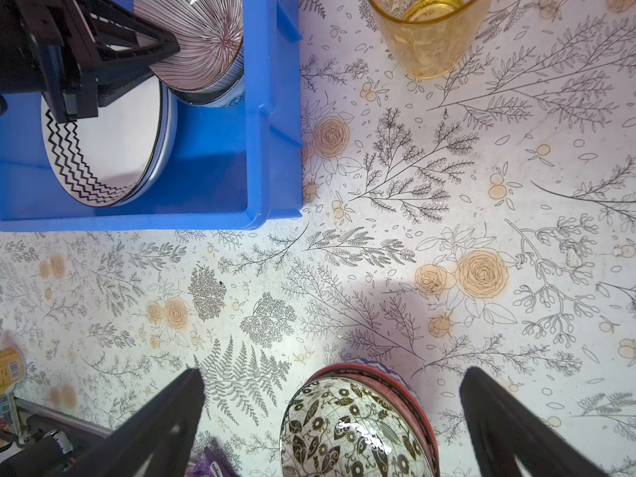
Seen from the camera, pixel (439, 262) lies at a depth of 23.4 cm.
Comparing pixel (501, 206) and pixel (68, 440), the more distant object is pixel (68, 440).
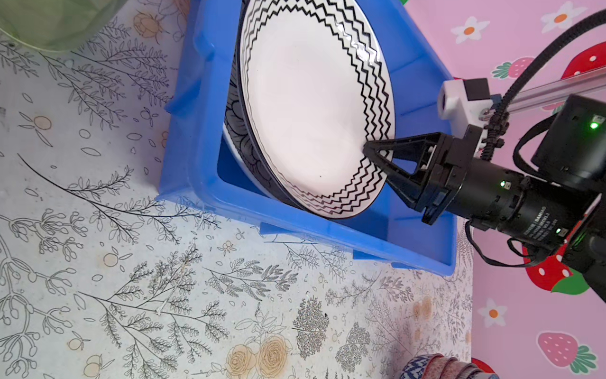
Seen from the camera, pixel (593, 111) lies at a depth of 27.0 cm.
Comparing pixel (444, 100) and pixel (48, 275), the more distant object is pixel (444, 100).
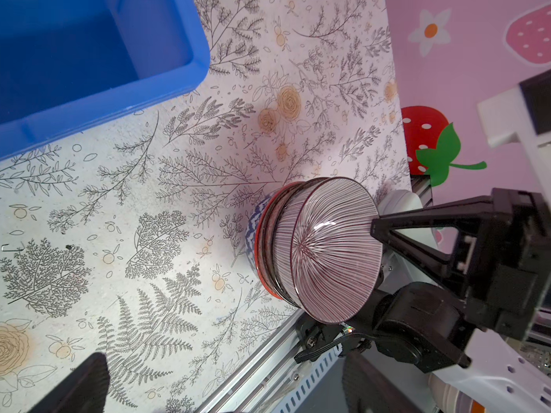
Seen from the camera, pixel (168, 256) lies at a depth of 24.6 cm.
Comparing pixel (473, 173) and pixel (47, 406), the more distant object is pixel (473, 173).
